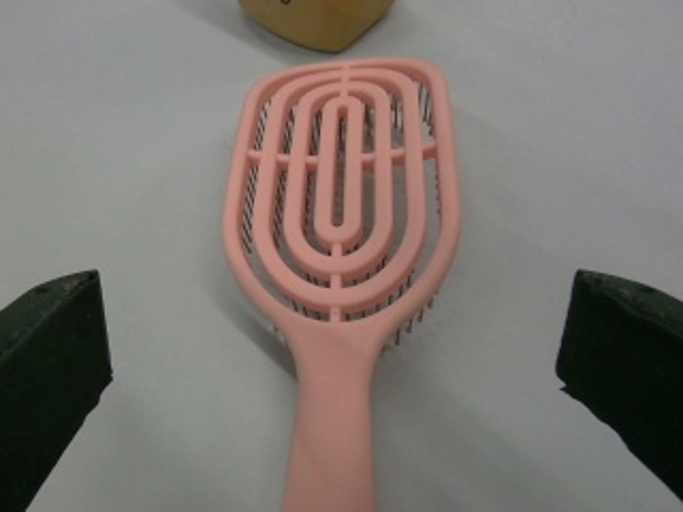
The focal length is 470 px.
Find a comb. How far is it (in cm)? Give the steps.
Location: (342, 233)
Endpoints: (247, 295), (443, 278)
Apparent size = √((443 - 247)² + (295 - 278)²) = 197 px
Real size ≈ 5.6 cm
Distance from the camera = focal length · real size / apparent size = 470 · 5.6 / 197 = 13.4 cm
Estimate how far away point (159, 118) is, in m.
0.215
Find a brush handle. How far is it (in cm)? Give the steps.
Location: (329, 485)
Endpoints: (295, 425), (370, 425)
Apparent size = 370 - 295 = 75 px
Real size ≈ 1.9 cm
Distance from the camera = focal length · real size / apparent size = 470 · 1.9 / 75 = 11.9 cm
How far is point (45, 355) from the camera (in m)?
0.072
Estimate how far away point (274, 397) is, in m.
0.148
